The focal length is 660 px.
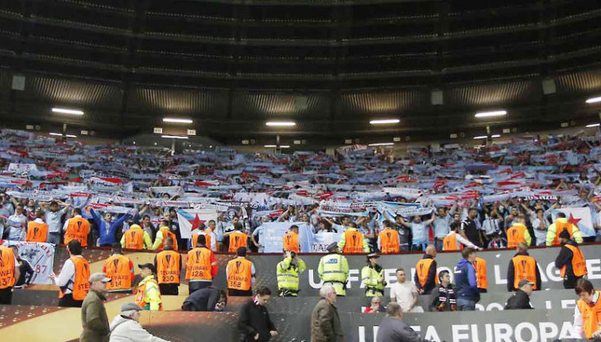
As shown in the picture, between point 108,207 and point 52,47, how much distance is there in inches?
646

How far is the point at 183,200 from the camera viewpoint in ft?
76.1

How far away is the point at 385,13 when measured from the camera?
3419cm

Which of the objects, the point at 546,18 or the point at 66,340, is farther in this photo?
the point at 546,18

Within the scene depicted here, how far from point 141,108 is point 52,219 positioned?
716 inches

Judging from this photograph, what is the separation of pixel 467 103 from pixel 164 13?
16.8m

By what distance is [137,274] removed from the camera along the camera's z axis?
16.1 m

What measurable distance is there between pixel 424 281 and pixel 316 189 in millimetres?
13055

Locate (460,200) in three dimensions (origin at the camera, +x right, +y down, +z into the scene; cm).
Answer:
(541, 101, 2220)

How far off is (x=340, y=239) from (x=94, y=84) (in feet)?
70.6

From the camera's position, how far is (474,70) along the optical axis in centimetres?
3491

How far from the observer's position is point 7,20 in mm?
32500

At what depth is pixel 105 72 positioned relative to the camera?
1391 inches

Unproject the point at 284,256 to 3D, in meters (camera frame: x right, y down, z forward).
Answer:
(-0.36, 2.00, 15.39)

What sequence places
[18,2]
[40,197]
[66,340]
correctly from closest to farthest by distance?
[66,340]
[40,197]
[18,2]

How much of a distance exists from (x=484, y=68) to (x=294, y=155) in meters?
11.1

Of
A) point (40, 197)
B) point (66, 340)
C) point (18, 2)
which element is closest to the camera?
point (66, 340)

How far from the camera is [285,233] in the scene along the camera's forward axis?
18500 mm

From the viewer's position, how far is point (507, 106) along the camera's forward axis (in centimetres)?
3553

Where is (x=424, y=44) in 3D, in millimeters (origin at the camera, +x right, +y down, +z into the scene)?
(6667, -6794, 35219)

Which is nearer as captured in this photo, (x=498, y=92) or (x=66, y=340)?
(x=66, y=340)

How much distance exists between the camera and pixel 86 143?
36.8 metres
